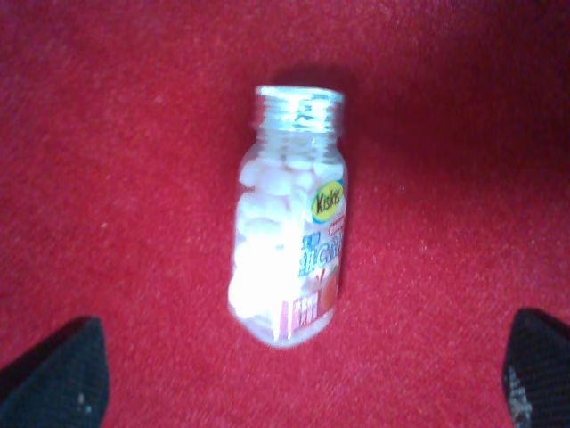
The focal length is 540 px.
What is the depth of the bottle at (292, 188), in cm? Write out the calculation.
True span ≈ 8.6 cm
Opposite edges: (278, 346), (301, 87)
Span in the image = √((301 - 278)² + (346 - 87)²) = 260 px
Depth = focal length × true span / span in the image = 540 × 8.6 / 260 = 17.9 cm
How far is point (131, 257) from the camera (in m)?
0.217
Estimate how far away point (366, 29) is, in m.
0.200
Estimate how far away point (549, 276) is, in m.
0.219
